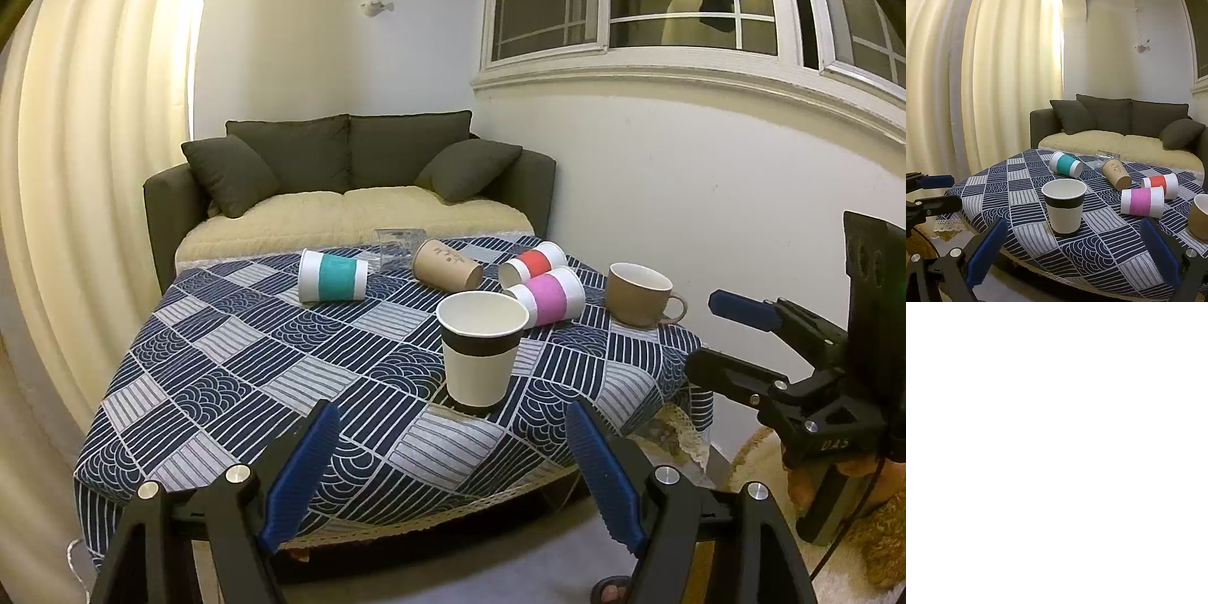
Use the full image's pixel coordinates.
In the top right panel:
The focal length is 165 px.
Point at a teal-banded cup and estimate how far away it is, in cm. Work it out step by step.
Pixel: (1065, 164)
Edge pixels: (1050, 159), (1080, 174)
Span in pixels = √((1080 − 1050)² + (174 − 159)²) = 34 px
Real span ≈ 10.9 cm
Depth = focal length × real span ÷ span in pixels = 165 × 10.9 ÷ 34 = 52.9 cm
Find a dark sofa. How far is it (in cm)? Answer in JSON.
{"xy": [1128, 121], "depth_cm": 138.0}
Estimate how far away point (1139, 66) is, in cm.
125.4
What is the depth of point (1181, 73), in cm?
109.2
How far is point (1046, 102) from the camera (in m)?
1.59
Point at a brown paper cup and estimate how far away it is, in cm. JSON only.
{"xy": [1116, 173], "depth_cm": 44.5}
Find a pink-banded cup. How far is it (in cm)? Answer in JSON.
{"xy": [1142, 202], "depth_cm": 31.2}
